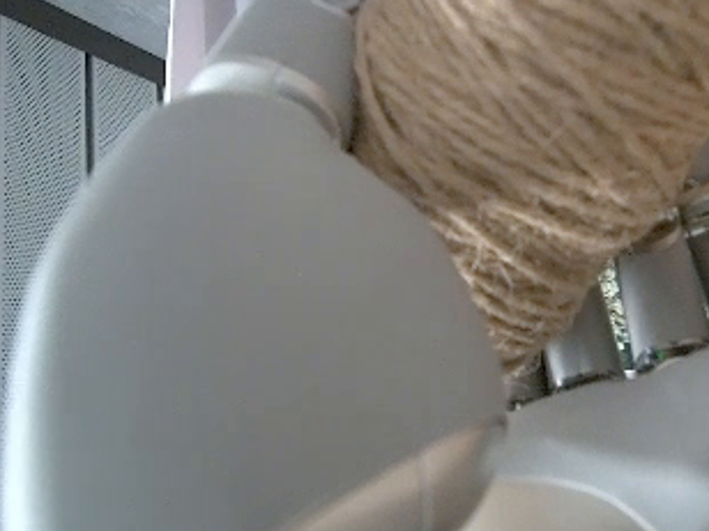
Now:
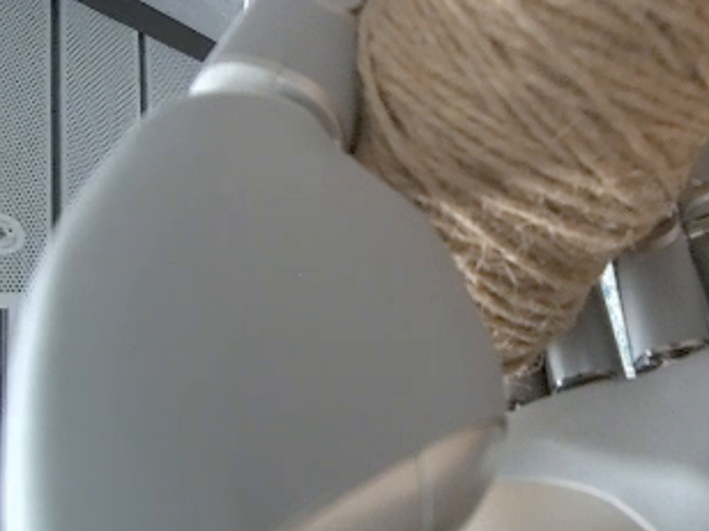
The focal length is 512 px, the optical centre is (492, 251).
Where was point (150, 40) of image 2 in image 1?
[97, 60]
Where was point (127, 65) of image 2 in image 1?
[72, 86]
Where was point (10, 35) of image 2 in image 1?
out of view
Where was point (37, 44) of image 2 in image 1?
out of view
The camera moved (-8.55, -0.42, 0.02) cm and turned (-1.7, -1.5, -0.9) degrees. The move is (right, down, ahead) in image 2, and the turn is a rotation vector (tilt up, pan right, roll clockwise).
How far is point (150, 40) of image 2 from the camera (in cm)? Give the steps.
Match in image 1: (97, 60)
Lens distortion: small, but non-square pixels can throw off triangulation
Depth ≈ 135.4 cm
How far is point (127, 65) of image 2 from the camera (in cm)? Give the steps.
Match in image 1: (72, 86)
Lens distortion: small, but non-square pixels can throw off triangulation
Depth ≈ 128.1 cm
